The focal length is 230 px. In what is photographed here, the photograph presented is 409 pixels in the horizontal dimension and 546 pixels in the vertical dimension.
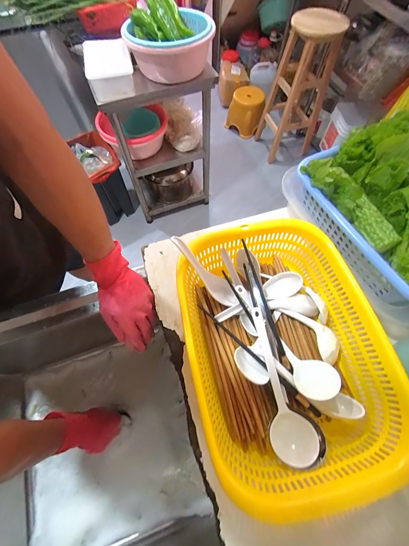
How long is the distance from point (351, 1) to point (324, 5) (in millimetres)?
190

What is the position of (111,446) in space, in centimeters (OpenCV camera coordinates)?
(-24.0, 44.6, 58.2)

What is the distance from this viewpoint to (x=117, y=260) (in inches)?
16.00

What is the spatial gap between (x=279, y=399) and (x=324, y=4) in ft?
6.006

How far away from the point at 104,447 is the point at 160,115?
130.3 centimetres

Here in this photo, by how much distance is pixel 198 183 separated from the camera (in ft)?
4.496

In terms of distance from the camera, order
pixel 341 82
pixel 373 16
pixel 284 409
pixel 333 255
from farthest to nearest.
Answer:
1. pixel 341 82
2. pixel 373 16
3. pixel 333 255
4. pixel 284 409

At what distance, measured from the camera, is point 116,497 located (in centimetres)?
54.0

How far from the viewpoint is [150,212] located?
1.394 meters

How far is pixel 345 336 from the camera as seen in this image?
0.364 m

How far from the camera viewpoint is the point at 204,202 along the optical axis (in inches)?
57.73

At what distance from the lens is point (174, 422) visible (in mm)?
594

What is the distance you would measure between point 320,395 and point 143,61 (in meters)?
1.111

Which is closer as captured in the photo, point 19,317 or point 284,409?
point 284,409

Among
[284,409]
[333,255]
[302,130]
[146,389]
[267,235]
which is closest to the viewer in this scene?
[284,409]

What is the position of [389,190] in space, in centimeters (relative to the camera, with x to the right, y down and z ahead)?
(32.7, -14.7, 40.0)

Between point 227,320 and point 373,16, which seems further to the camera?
point 373,16

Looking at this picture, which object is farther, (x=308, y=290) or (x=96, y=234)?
(x=308, y=290)

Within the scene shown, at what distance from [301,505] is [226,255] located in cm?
32.3

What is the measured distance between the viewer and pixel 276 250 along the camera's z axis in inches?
17.20

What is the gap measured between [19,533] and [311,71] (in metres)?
2.300

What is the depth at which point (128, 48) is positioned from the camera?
2.588ft

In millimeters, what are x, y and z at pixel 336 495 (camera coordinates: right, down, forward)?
(145, 242, 247)
